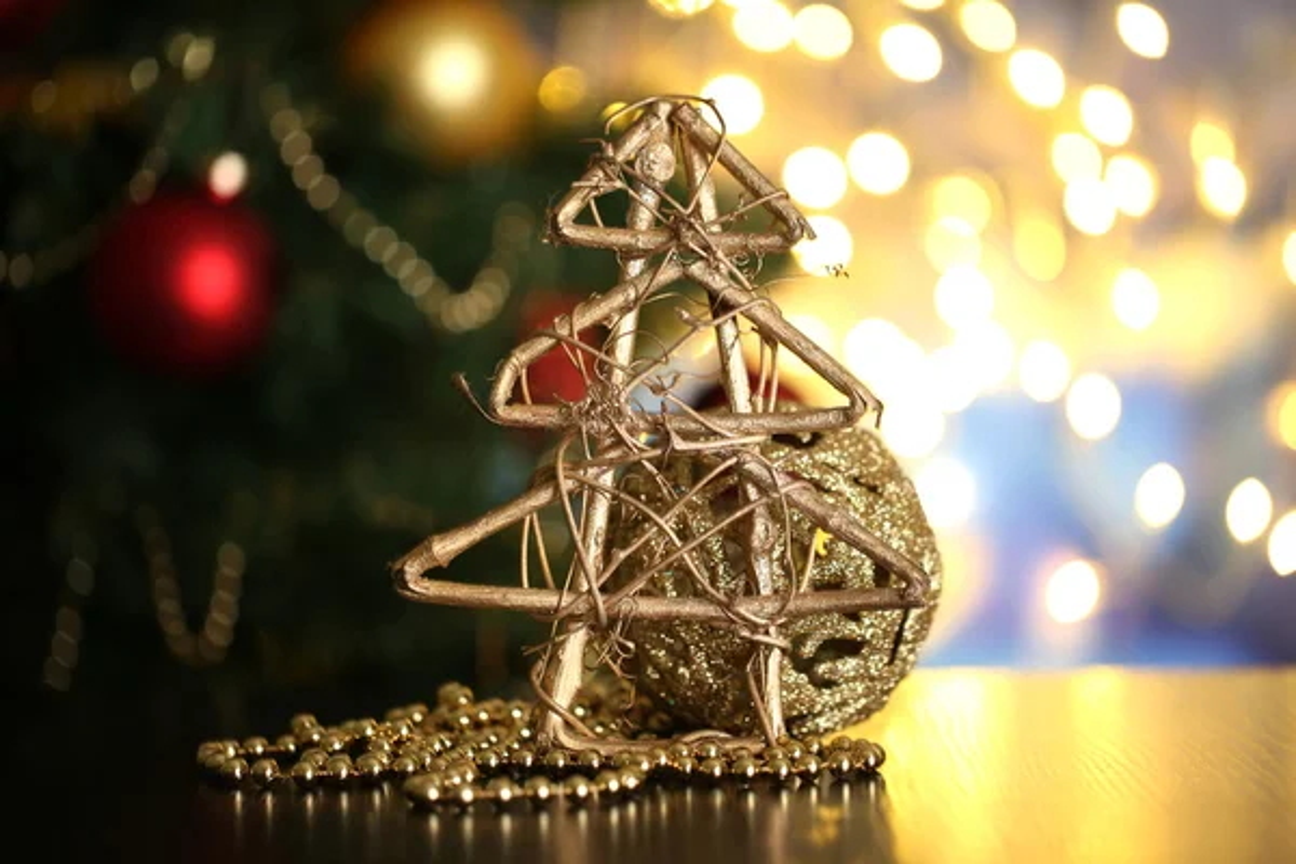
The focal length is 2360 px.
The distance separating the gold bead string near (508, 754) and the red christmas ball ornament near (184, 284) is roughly 283 mm.
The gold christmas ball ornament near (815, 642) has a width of 84 mm.
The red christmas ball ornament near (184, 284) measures 64 mm across.
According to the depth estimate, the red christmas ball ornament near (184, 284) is 813 mm from the camera.
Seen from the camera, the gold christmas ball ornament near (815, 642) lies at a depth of 610 mm.
